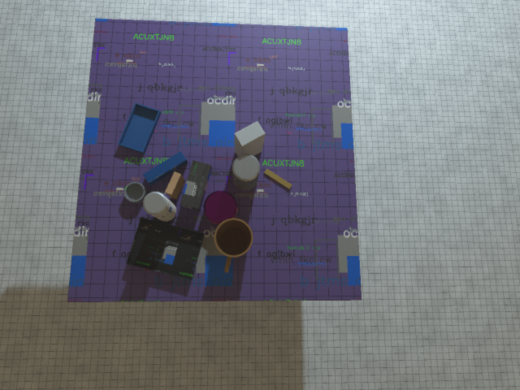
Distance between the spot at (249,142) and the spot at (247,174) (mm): 74 mm
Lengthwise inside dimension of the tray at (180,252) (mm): 162 mm
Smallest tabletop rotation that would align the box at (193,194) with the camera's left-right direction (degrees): 76 degrees
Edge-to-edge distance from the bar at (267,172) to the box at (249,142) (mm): 49 mm
